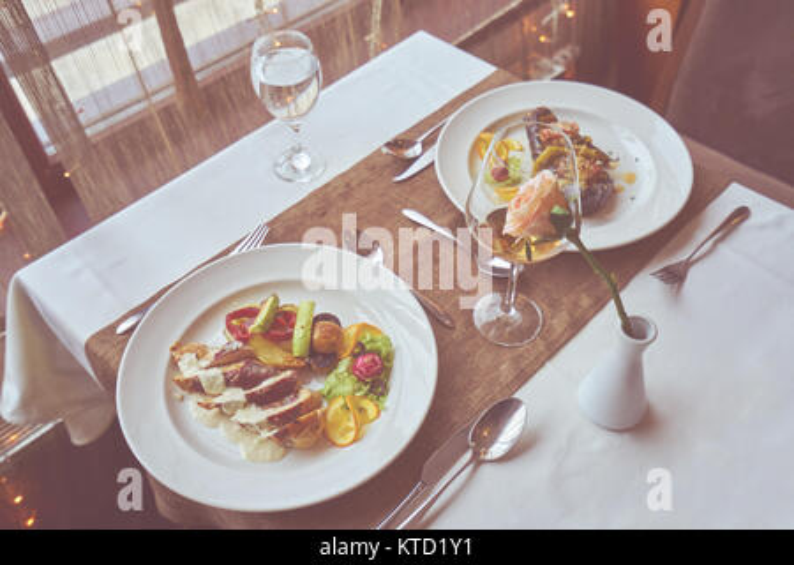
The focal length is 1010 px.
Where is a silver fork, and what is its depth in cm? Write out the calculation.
Pixel: (237, 249)
Edge pixels: (117, 331), (269, 226)
Size in pixels = sqrt((269 - 117)^2 + (331 - 226)^2) = 185 px
Actual size: about 19.2 cm
Distance from the camera = focal length * actual size / size in pixels = 1010 * 19.2 / 185 = 104.8 cm
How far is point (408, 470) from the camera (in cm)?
88.0
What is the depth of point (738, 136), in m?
1.396
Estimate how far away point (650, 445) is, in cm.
88.8
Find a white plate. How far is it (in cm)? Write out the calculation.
Pixel: (219, 456)
Edge pixels: (124, 424), (431, 332)
Size in pixels = sqrt((431 - 124)^2 + (424 - 332)^2) = 320 px
Actual size: about 28.8 cm
Distance from the camera = focal length * actual size / size in pixels = 1010 * 28.8 / 320 = 90.9 cm
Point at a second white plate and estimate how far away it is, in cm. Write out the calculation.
Pixel: (606, 131)
Edge pixels: (452, 117), (690, 182)
Size in pixels = sqrt((690 - 452)^2 + (182 - 117)^2) = 247 px
Actual size: about 26.8 cm
Distance from the camera = focal length * actual size / size in pixels = 1010 * 26.8 / 247 = 109.6 cm
